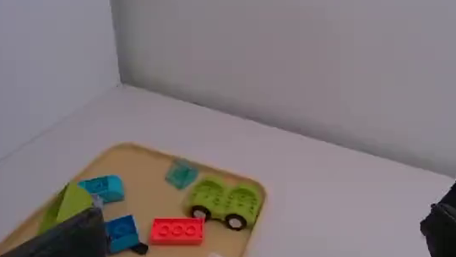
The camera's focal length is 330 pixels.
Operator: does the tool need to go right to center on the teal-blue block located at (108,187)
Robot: No.
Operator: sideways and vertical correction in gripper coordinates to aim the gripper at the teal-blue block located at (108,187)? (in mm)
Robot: Shift 215 millimetres left and 224 millimetres down.
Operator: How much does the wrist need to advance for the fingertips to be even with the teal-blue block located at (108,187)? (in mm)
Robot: 279 millimetres from the fingertips.
